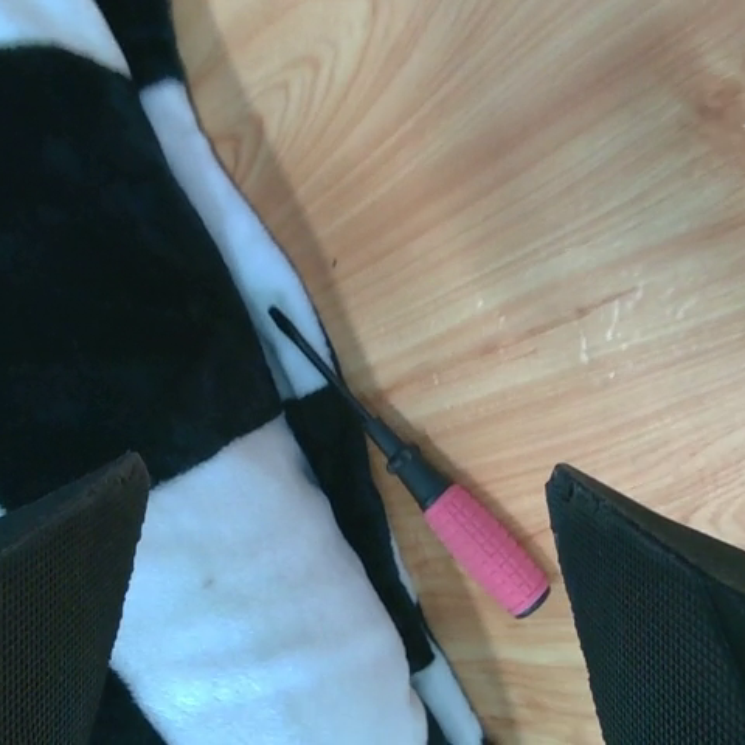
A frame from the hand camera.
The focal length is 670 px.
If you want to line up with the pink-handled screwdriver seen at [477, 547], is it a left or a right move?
right
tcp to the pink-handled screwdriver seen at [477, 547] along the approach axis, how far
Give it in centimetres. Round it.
4
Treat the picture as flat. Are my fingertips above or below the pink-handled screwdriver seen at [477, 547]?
above
